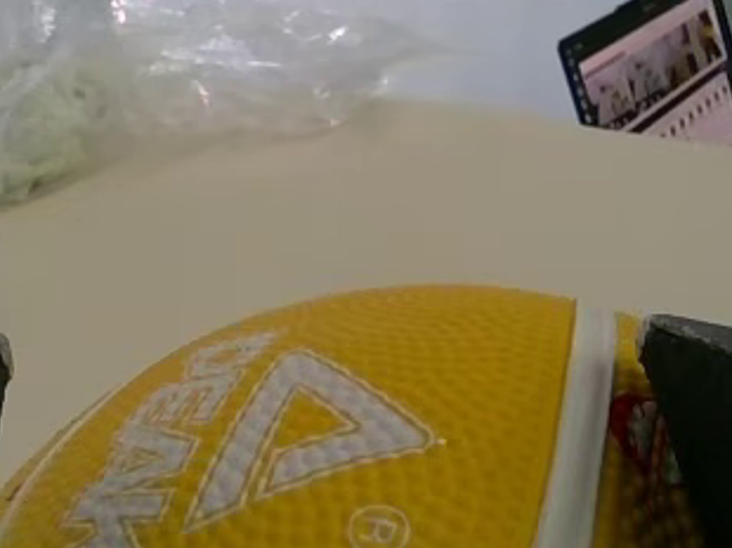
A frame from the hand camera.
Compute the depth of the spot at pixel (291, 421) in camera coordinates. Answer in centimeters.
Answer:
10.4 cm
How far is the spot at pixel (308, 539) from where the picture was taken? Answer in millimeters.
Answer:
88 mm
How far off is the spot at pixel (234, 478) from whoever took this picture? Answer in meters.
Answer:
0.098 m
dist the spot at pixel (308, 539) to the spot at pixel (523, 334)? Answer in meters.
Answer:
0.040 m
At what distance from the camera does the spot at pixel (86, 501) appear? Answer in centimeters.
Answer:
10.7 cm
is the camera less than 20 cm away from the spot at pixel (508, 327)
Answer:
yes
